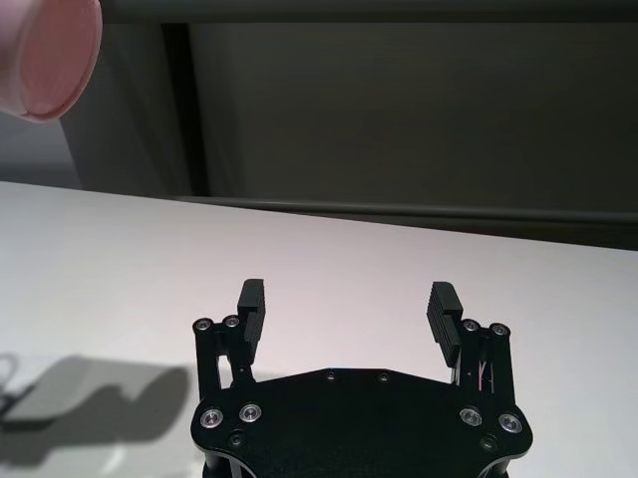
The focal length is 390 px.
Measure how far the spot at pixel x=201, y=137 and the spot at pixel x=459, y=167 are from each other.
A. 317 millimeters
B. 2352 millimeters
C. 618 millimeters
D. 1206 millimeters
C. 618 millimeters
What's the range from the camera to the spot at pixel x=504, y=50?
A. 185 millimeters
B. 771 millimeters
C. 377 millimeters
B. 771 millimeters
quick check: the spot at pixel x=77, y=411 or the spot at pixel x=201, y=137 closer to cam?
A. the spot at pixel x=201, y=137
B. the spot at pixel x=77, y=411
B. the spot at pixel x=77, y=411
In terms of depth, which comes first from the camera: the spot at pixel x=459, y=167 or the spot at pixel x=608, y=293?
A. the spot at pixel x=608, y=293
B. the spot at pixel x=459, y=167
A. the spot at pixel x=608, y=293
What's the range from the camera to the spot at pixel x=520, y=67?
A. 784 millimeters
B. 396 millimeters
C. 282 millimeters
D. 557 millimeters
A. 784 millimeters
